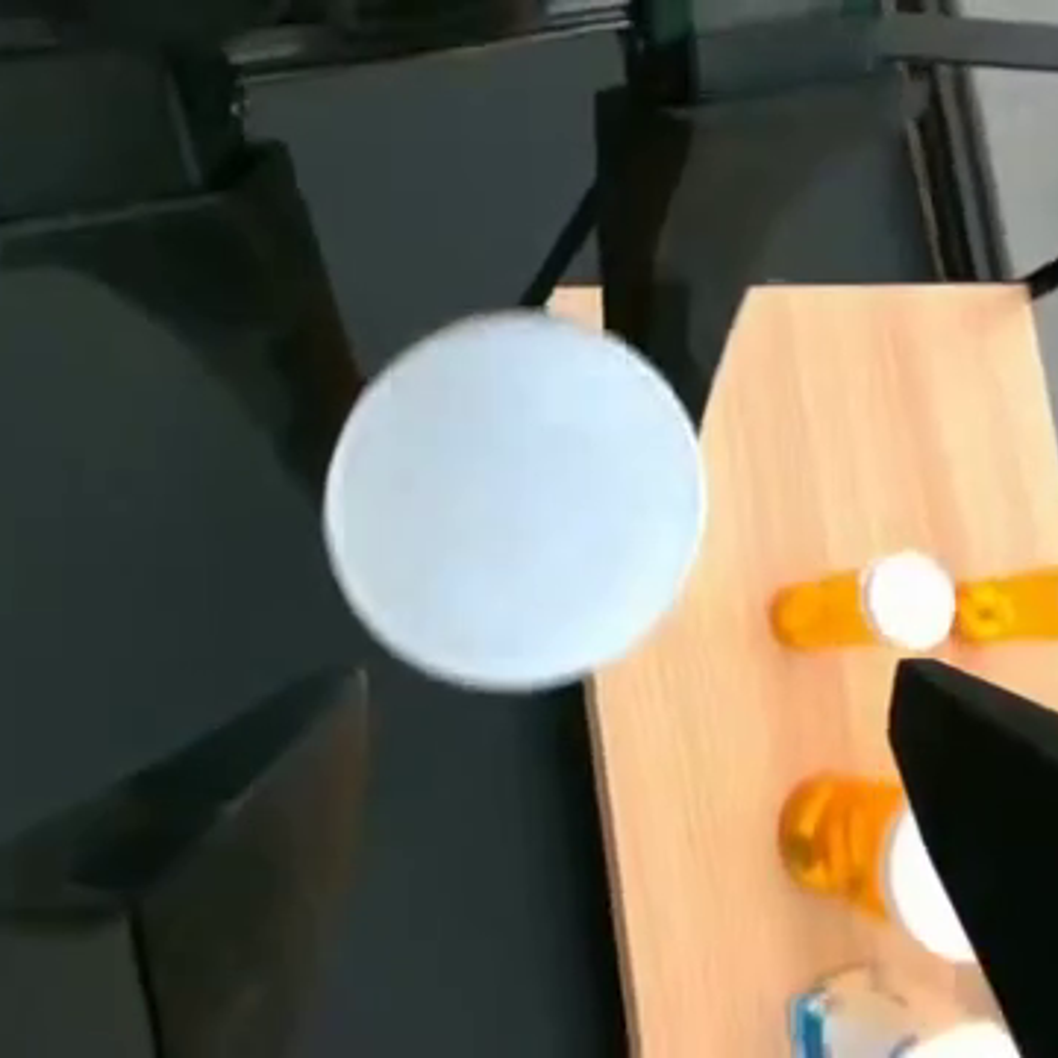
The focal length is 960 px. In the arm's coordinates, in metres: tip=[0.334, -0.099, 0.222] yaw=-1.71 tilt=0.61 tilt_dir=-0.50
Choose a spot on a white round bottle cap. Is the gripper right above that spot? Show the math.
White round bottle cap: at (515, 465)
Going straight down, the gripper lands at: (608, 696)
Error right in the image ≈ -0.014 m
Error up in the image ≈ 0.025 m
Image right, in the arm's axes = (cos(yaw), sin(yaw)) = (cos(-1.71), sin(-1.71)) = (-0.139, -0.990)
Image up, in the arm's axes = (-sin(yaw), cos(yaw)) = (0.990, -0.139)
Move = error right × image right + error up × image up = -0.014 × (-0.139, -0.990) + 0.025 × (0.990, -0.139) = (0.027, 0.010) m
Target = tip + move = (0.334, -0.099) + (0.027, 0.010) = (0.361, -0.089) m
Distance to move = √(0.027² + 0.010²) = 0.029 m
Lined up (within 0.02 m)? 0.029 ≥ 0.02, so no
